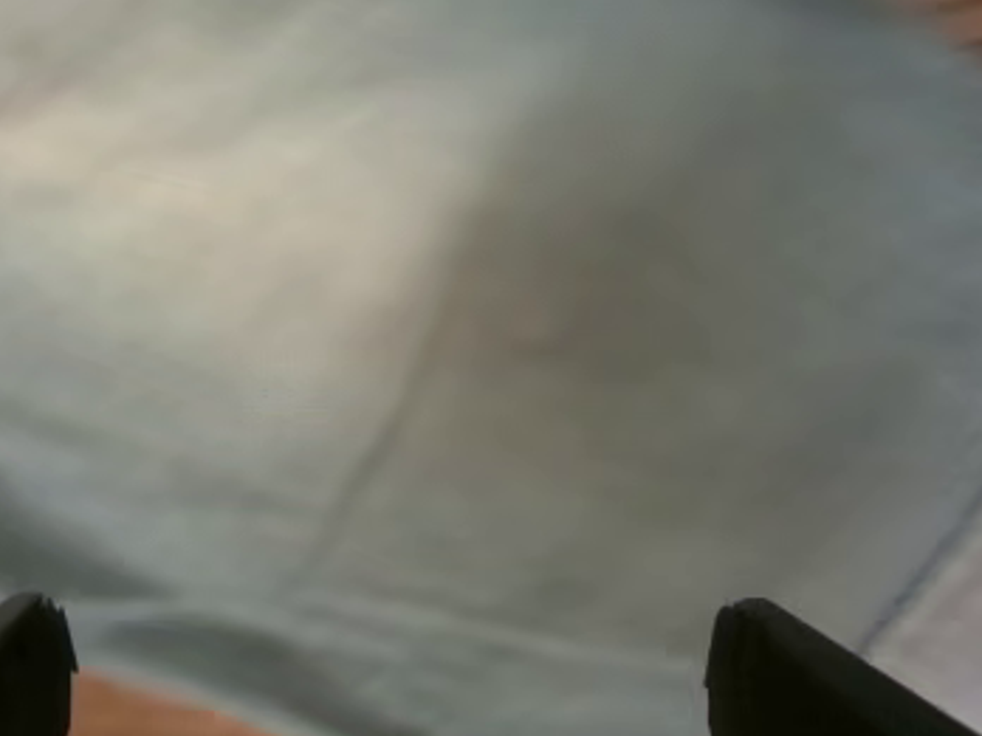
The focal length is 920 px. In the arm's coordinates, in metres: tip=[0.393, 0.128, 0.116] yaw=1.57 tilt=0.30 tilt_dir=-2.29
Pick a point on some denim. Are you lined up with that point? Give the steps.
Denim: pixel (266, 227)
Where the gripper would land: (509, 341)
Offset right in the picture ≈ -0.060 m
Offset up in the picture ≈ 0.024 m
Picture right, in the arm's axes = (cos(yaw), sin(yaw)) = (cos(1.57), sin(1.57)) = (0.001, 1.000)
Picture up, in the arm's axes = (-sin(yaw), cos(yaw)) = (-1.000, 0.001)
Move = offset right × picture right + offset up × picture up = -0.060 × (0.001, 1.000) + 0.024 × (-1.000, 0.001) = (-0.024, -0.060) m
New position = tip + move = (0.393, 0.128) + (-0.024, -0.060) = (0.369, 0.068) m
Length of the move = √((-0.024)² + (-0.060)²) = 0.065 m
Lined up (within 0.02 m)? 0.065 ≥ 0.02, so no
